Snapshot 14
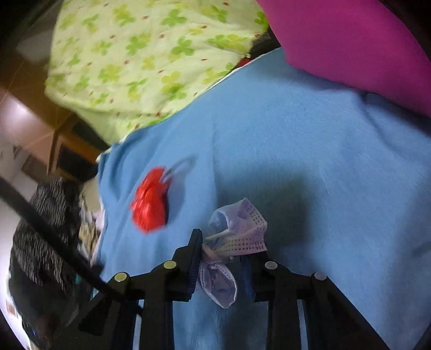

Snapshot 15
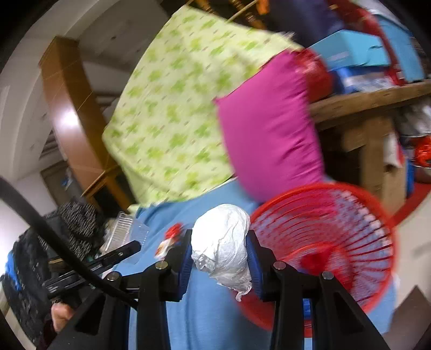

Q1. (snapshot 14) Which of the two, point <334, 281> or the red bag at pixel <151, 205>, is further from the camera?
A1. The red bag at pixel <151, 205>.

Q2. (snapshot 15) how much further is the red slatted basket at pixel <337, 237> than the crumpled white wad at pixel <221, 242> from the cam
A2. 14.6 cm.

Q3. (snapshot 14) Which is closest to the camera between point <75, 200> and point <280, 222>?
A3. Point <280, 222>.

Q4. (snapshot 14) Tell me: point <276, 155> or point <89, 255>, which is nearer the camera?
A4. Point <276, 155>.

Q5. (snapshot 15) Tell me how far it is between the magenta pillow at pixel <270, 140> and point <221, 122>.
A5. 23.5 cm.

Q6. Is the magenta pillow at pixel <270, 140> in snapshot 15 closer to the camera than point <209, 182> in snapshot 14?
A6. No.

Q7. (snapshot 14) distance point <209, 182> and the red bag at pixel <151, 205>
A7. 8.6 cm.

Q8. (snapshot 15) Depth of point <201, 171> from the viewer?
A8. 101.8 cm.

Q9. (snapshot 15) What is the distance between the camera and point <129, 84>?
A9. 97.2 cm.

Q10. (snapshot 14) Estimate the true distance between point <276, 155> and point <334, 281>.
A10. 12.6 cm.

